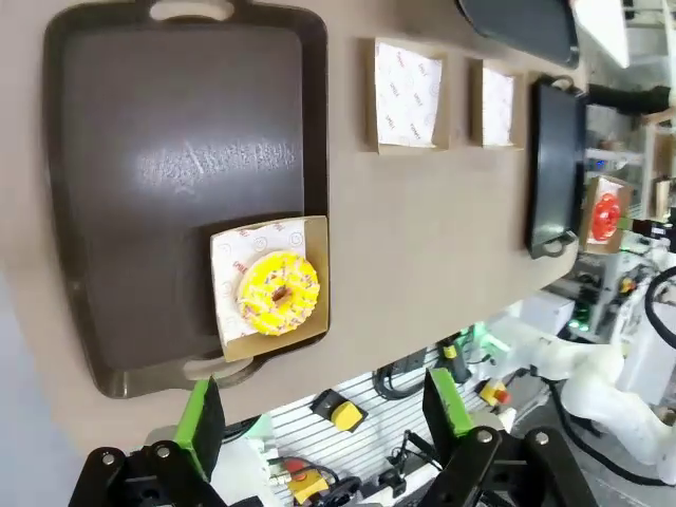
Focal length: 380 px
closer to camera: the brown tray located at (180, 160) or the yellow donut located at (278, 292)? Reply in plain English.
Comparing how far the brown tray located at (180, 160) and the yellow donut located at (278, 292) are from the camera, the nearer is the brown tray.
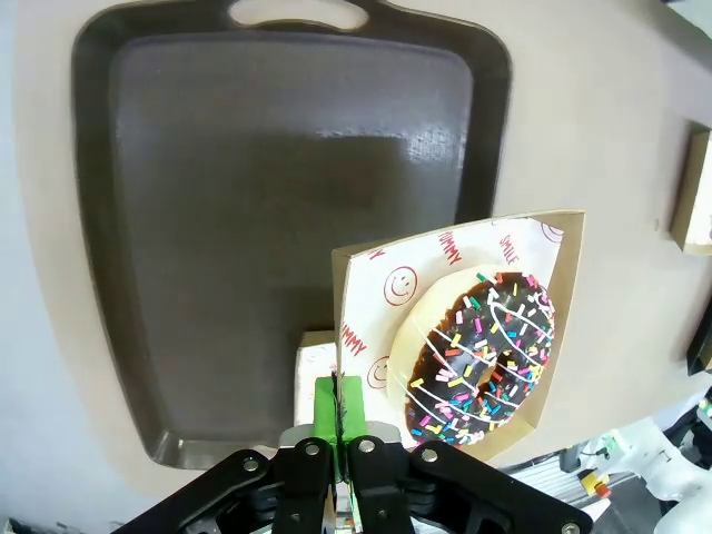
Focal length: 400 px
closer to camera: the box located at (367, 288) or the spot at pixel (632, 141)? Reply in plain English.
Comparing how far the box located at (367, 288) and the spot at pixel (632, 141) are from the camera, the nearer is the box located at (367, 288).
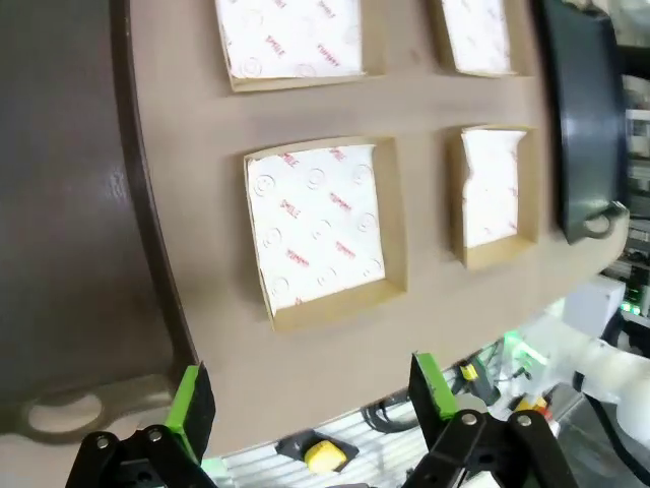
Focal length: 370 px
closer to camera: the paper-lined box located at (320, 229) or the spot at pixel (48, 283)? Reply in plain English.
Comparing how far the paper-lined box located at (320, 229) and the spot at pixel (48, 283) are from the camera, the nearer is the spot at pixel (48, 283).
